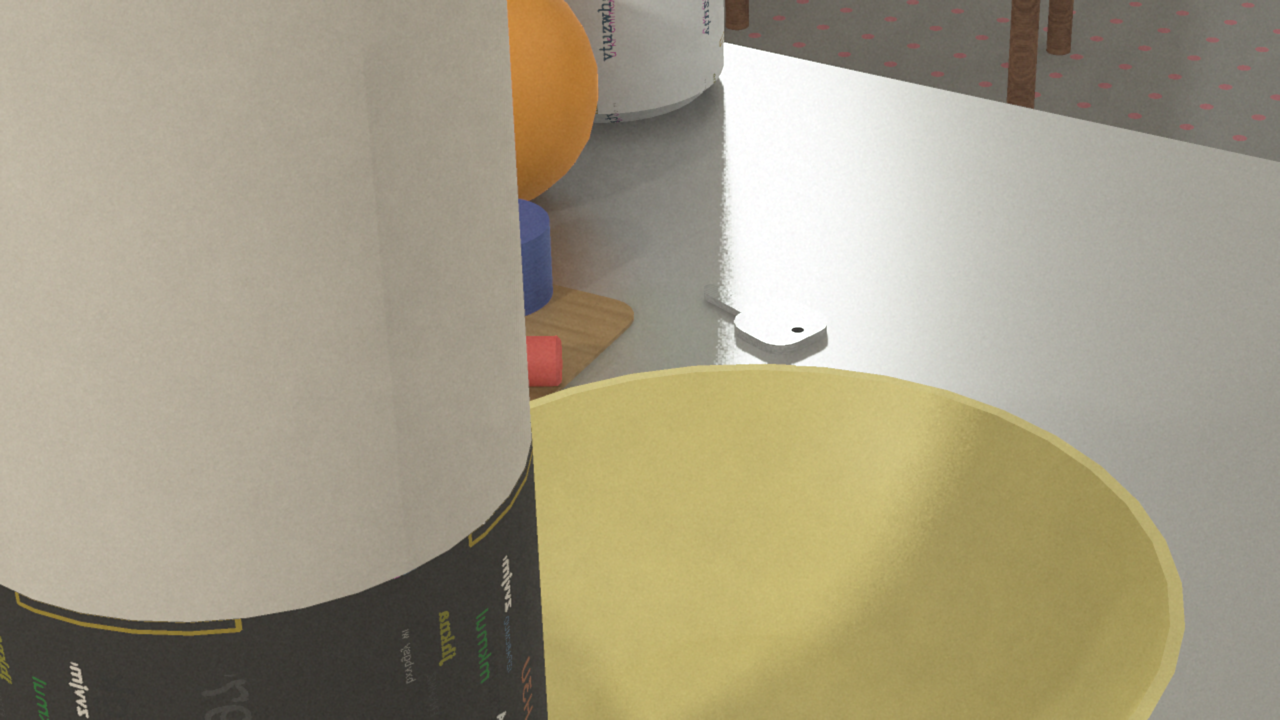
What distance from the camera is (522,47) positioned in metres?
0.737

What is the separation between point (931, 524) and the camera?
1.920ft

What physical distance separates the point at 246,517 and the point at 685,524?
10.89 inches

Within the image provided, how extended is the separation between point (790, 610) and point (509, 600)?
22.8 centimetres

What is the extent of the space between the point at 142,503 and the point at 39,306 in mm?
30

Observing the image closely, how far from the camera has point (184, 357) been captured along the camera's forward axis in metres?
0.314

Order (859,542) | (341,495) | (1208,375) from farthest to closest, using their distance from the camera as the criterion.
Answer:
(1208,375) > (859,542) > (341,495)

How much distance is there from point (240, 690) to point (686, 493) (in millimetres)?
266

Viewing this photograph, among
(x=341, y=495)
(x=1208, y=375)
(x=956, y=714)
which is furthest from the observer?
(x=1208, y=375)

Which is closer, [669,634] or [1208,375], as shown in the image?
[669,634]

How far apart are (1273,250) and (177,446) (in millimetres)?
492

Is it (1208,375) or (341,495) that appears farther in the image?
(1208,375)

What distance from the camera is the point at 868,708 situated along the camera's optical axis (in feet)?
1.823

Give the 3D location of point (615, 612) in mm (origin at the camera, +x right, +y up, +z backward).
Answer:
(-6, -59, -583)

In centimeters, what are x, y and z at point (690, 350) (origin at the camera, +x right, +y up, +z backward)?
(1.4, 0.3, -70.2)

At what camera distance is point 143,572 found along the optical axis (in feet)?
1.086

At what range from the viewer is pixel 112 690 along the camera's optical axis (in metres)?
0.343

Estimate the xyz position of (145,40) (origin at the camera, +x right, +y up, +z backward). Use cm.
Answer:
(-5.8, 3.8, -29.5)

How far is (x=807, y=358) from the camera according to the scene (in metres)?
0.697

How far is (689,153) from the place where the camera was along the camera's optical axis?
81.2 centimetres

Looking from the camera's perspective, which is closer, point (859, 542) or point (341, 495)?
point (341, 495)

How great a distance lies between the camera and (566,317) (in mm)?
718

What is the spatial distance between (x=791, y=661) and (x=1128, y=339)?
18.1 cm
